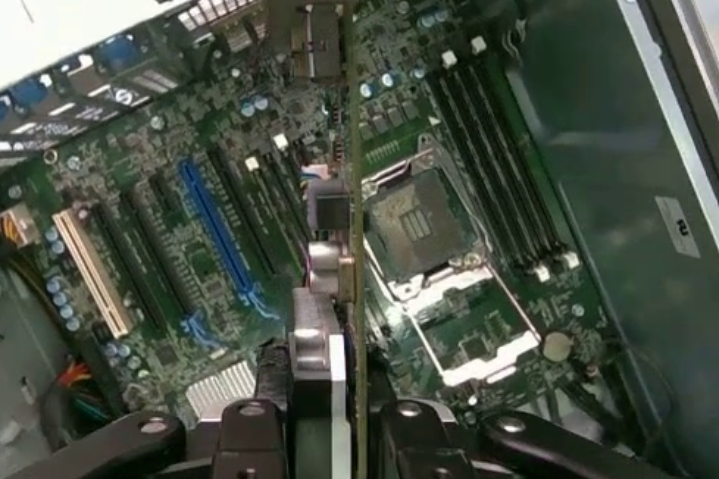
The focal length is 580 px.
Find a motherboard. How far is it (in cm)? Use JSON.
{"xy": [168, 215], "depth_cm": 36.8}
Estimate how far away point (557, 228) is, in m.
0.38
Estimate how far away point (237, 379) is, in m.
0.37
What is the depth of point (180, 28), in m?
0.31
